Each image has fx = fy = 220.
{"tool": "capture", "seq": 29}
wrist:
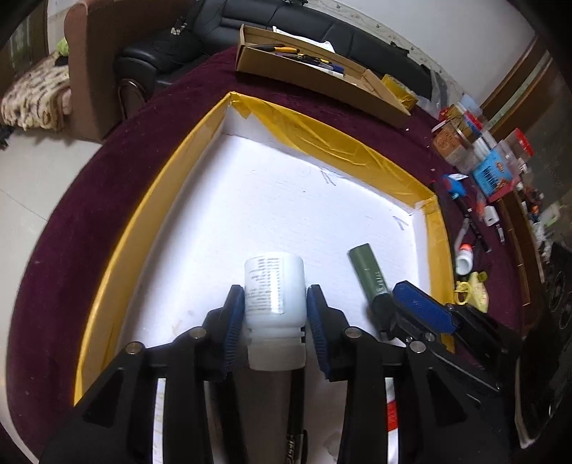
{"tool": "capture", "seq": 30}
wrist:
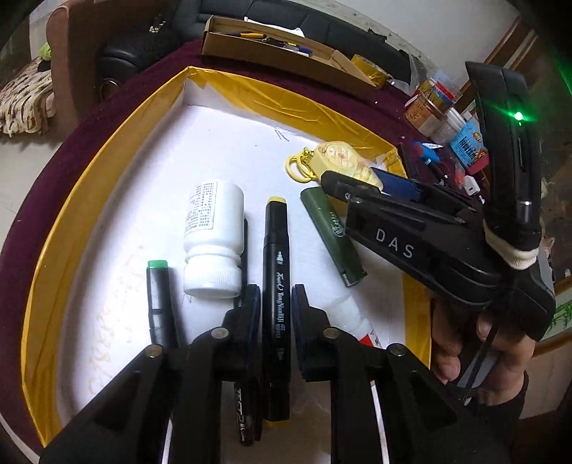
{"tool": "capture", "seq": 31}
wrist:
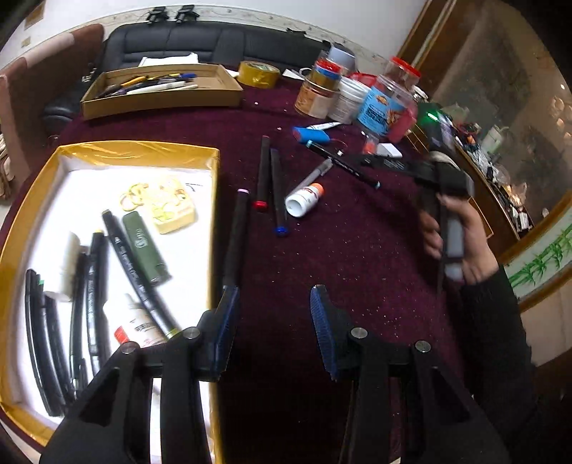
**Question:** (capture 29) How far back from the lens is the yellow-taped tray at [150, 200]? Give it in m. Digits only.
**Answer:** 0.095

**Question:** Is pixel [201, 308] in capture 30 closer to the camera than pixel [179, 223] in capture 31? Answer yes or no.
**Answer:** Yes

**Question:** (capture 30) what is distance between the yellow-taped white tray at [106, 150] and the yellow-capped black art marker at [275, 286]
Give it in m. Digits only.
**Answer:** 0.126

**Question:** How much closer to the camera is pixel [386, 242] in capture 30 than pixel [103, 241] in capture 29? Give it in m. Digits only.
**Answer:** 0.023

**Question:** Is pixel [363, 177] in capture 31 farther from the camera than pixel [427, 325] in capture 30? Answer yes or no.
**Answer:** Yes

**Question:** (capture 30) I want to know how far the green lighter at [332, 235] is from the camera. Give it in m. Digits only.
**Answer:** 0.153

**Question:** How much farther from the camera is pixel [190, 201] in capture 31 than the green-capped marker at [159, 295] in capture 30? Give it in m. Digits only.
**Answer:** 0.111

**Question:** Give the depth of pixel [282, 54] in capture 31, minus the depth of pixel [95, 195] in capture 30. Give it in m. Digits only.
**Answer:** 0.979

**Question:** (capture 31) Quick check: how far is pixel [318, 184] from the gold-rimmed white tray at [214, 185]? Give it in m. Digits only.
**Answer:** 0.143

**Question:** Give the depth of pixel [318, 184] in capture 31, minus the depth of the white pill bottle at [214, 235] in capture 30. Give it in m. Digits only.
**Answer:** 0.184

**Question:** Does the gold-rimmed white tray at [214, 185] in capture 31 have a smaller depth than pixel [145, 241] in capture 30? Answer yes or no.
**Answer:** No

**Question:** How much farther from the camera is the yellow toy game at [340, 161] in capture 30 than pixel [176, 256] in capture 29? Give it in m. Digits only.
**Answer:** 0.043

